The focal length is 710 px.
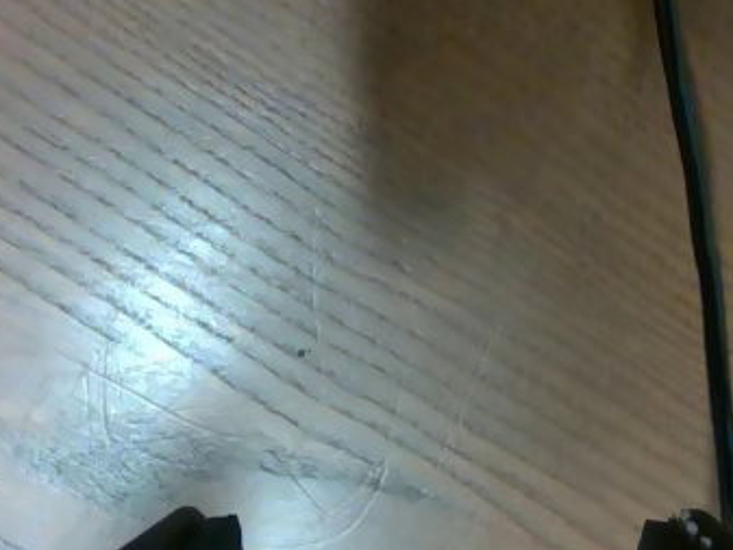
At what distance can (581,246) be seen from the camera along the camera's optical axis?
0.176 m

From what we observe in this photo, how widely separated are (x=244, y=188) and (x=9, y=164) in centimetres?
5.3

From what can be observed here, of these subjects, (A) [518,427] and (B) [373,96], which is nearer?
(B) [373,96]

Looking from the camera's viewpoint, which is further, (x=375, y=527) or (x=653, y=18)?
(x=375, y=527)

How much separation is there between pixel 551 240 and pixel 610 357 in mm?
38

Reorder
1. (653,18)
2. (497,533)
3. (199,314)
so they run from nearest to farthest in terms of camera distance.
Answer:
(653,18) < (199,314) < (497,533)

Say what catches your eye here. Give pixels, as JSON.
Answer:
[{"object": "black cable", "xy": [697, 235]}]

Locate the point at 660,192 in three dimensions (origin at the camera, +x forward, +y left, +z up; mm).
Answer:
(172, -74, 21)

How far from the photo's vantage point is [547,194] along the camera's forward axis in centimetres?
17.2

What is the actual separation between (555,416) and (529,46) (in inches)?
3.85

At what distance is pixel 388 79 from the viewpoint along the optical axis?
0.165 metres

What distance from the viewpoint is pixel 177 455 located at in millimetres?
196

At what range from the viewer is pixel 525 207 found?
174mm

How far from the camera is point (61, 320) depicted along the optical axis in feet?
0.604

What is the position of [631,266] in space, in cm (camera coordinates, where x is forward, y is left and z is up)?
(17.8, -6.9, 0.2)

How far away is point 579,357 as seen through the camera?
0.610 ft

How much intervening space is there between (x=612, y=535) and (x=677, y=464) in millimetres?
30

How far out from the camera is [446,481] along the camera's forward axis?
198mm
